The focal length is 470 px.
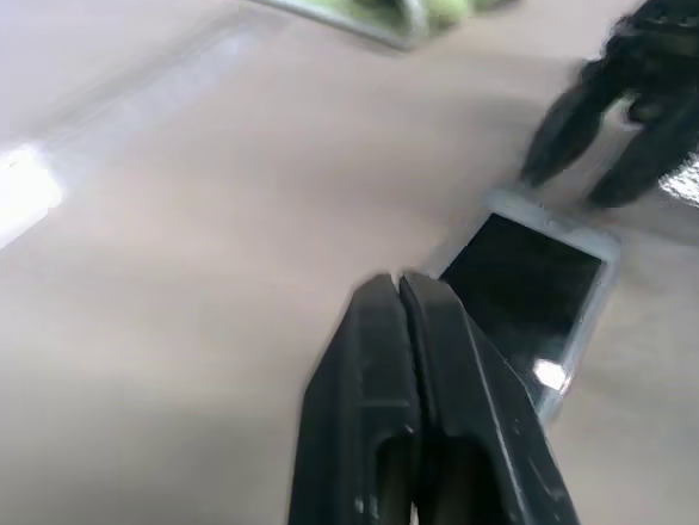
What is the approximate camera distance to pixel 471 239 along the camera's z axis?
188 mm

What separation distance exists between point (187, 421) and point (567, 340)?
12.1cm

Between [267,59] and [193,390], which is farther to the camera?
[267,59]

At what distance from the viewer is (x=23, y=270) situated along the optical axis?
0.171m

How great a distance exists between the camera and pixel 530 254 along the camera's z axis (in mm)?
182

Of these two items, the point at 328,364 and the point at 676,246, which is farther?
the point at 676,246

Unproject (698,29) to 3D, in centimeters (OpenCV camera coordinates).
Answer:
(13.5, -9.1, 18.0)

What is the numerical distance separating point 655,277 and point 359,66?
0.210m

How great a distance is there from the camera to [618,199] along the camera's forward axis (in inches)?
7.61

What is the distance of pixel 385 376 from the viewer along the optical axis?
0.205 ft

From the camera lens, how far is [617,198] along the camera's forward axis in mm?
193

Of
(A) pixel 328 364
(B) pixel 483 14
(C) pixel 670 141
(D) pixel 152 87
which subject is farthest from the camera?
(B) pixel 483 14

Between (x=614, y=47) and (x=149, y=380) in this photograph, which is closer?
(x=149, y=380)

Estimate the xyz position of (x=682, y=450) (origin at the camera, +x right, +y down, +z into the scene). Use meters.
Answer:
(0.096, 0.054, 0.132)

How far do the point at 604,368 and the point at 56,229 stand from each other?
0.209 metres

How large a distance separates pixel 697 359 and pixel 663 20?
135 millimetres

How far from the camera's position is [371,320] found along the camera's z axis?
0.072m

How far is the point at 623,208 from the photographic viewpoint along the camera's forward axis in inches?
8.17

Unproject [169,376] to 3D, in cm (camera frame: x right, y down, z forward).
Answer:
(-5.4, 3.4, 14.1)

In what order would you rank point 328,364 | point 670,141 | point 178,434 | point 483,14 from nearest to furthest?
point 328,364 < point 178,434 < point 670,141 < point 483,14

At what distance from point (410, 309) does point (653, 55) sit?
190 millimetres

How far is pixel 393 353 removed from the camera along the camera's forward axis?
66mm

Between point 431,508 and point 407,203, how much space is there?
153mm
